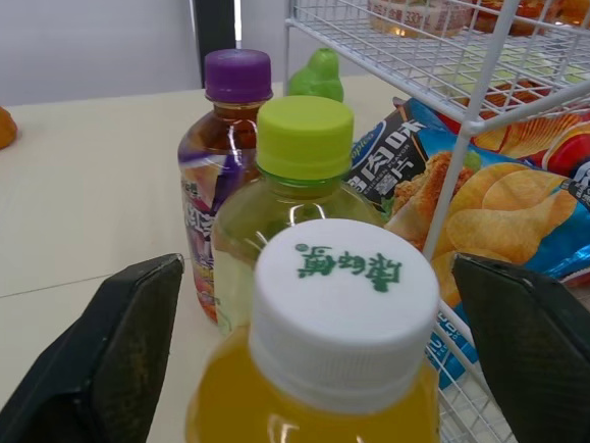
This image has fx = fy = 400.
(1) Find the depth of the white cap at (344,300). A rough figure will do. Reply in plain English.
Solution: Around 6 centimetres.
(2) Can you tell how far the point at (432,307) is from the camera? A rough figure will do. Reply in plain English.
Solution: Roughly 7 centimetres.
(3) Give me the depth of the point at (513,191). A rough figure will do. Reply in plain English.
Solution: That's 20 centimetres.
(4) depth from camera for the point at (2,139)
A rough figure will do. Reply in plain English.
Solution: Approximately 43 centimetres.
